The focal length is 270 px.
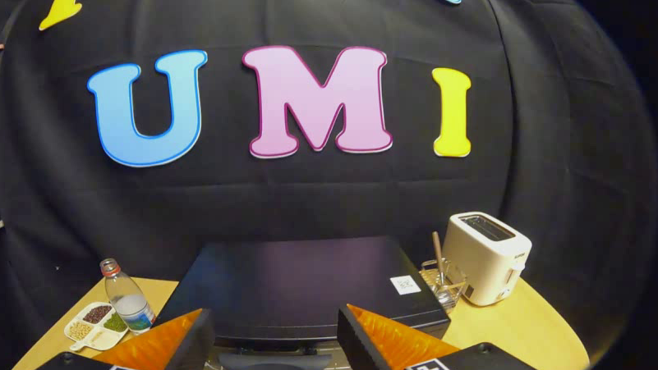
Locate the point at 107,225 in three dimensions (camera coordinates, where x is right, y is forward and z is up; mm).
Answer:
(-609, 555, -123)

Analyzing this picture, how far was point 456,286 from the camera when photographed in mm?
488

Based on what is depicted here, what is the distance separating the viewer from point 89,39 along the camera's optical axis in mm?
418

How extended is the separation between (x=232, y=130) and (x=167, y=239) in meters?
0.381

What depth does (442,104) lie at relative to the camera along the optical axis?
0.705 m

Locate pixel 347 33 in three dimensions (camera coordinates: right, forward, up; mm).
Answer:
(72, 607, 459)

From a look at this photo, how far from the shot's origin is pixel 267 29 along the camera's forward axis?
561 millimetres

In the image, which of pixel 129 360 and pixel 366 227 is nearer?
pixel 129 360

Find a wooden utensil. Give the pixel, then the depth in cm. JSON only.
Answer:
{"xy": [437, 247], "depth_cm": 52.8}

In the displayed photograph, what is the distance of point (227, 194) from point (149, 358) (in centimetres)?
58.9

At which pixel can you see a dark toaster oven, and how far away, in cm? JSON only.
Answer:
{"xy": [301, 286], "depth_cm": 29.9}

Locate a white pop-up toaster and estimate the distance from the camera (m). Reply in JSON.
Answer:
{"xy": [489, 255], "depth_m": 0.453}

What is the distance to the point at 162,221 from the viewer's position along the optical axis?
0.599m

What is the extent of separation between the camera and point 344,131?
0.655 m

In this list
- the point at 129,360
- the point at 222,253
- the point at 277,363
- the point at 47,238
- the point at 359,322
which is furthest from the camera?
the point at 47,238

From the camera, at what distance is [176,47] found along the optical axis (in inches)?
20.18

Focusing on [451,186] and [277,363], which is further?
[451,186]

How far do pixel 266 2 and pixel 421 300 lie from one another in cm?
79.1

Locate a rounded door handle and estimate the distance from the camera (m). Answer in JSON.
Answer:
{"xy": [275, 364], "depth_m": 0.183}

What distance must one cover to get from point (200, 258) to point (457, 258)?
0.539 meters

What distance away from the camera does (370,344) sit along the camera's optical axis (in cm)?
9.7

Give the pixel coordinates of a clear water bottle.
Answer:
(128, 299)
